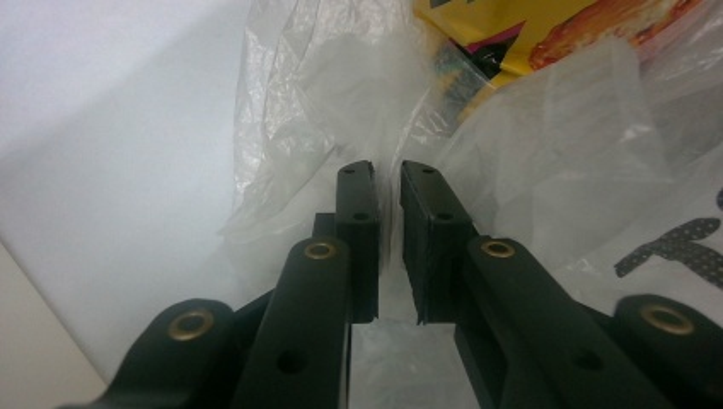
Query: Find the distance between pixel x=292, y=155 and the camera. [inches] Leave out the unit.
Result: 4.8
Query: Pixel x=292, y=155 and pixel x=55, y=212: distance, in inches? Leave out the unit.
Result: 3.4
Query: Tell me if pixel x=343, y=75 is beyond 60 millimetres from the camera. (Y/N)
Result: Y
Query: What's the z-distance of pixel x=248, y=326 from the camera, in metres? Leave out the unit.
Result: 0.066
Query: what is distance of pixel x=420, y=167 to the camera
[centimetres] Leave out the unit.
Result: 10.1
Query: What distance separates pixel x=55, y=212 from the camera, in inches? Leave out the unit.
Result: 5.0
